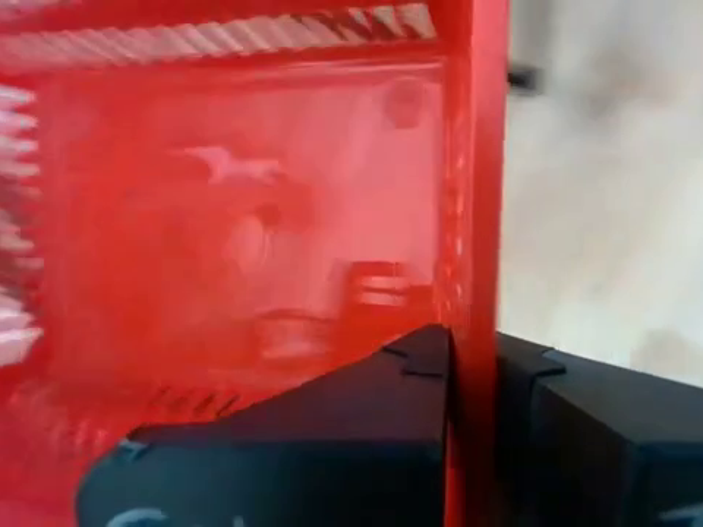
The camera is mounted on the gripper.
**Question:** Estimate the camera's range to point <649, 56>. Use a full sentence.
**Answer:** Point <649, 56> sits 20.9 cm from the camera.

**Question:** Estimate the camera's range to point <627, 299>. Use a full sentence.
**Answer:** Point <627, 299> sits 22.8 cm from the camera.

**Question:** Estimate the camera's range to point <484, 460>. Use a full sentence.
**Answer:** Point <484, 460> sits 7.3 cm from the camera.

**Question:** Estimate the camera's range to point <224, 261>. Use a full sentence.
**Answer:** Point <224, 261> sits 18.2 cm from the camera.

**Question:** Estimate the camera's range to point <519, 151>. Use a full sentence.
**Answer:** Point <519, 151> sits 24.1 cm from the camera.

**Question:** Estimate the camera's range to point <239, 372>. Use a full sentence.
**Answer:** Point <239, 372> sits 18.0 cm from the camera.

